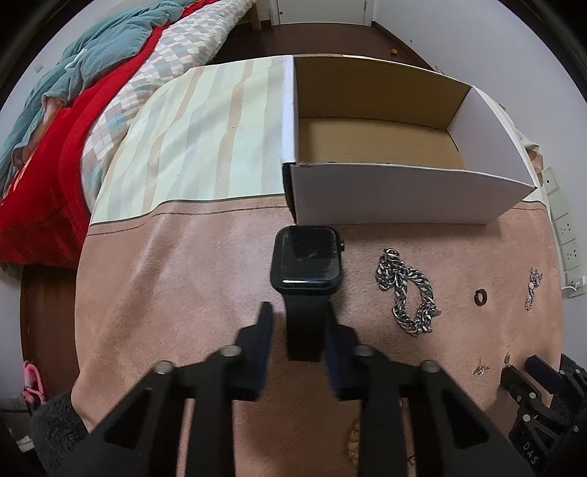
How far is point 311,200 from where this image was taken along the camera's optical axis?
122mm

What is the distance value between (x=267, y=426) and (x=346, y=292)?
0.357 ft

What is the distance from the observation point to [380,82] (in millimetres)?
145

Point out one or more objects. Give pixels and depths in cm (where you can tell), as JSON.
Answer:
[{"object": "open white cardboard box", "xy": [403, 190], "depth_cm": 10.9}, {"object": "black ring", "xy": [481, 297]}, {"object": "silver chain", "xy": [407, 290]}, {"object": "black smartwatch", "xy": [306, 262], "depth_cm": 10.3}]

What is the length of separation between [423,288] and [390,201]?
66 mm

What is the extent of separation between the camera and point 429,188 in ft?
0.344

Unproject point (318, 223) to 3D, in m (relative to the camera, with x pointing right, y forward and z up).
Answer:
(0.016, 0.154, 0.018)

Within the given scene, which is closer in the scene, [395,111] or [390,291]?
[390,291]

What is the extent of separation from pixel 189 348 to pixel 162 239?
87mm

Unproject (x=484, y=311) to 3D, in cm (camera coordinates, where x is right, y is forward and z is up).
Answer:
(15.3, 12.9, -5.1)

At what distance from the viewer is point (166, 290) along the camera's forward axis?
0.146 m

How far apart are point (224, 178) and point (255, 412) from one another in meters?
0.179

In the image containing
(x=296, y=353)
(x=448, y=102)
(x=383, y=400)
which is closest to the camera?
(x=383, y=400)

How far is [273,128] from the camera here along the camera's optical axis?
188mm

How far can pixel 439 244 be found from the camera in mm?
149

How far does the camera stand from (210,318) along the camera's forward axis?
141 mm

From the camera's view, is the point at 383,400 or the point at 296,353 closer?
the point at 383,400

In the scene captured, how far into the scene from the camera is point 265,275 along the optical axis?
0.149 m
